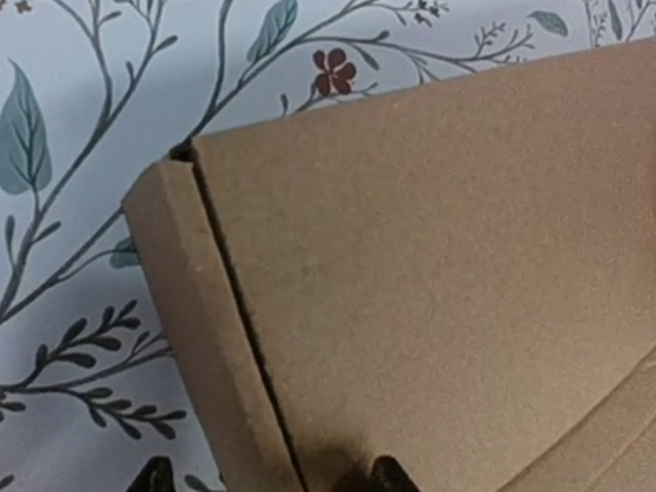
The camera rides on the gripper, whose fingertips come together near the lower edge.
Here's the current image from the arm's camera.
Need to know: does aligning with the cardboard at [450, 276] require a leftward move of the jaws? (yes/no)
no
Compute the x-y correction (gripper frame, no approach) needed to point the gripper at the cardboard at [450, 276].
You'd move 3.5 centimeters right and 2.6 centimeters up.
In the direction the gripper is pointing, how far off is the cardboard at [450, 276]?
2.9 centimeters or so.
